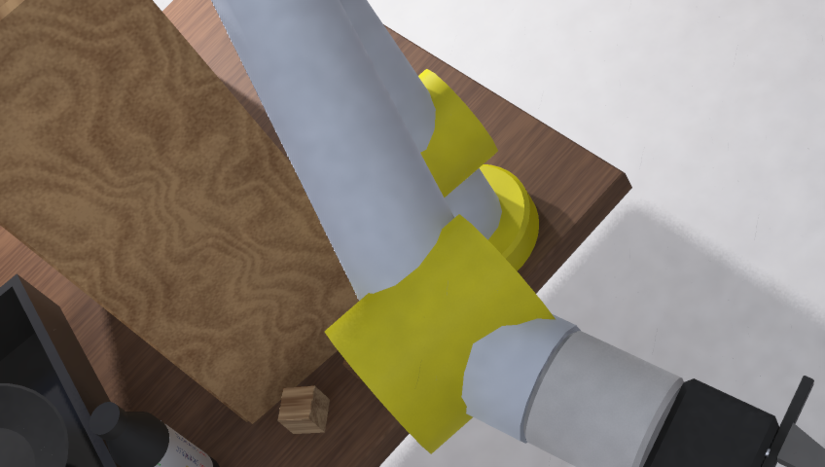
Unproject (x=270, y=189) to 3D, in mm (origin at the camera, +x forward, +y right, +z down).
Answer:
(1083, -116, -36)

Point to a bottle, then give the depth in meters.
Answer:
(144, 440), 1.138 meters

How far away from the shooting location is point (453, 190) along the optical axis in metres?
1.140

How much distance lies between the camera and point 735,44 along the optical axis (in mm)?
2052

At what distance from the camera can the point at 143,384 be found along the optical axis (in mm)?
1327

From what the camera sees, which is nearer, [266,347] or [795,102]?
[266,347]

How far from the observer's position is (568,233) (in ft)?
4.004

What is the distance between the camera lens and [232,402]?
3.986 feet

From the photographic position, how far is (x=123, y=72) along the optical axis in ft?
3.074

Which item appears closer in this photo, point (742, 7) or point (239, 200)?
point (239, 200)

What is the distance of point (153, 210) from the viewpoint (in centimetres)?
102.8

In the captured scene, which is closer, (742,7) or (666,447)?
(666,447)

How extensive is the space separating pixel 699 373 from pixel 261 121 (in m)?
0.726

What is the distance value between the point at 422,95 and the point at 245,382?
0.324m

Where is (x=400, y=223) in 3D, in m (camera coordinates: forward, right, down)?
(0.755, -0.007, -0.006)

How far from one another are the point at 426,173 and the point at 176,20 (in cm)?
88.9

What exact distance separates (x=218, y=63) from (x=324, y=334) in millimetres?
439

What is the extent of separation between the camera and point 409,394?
72.3cm
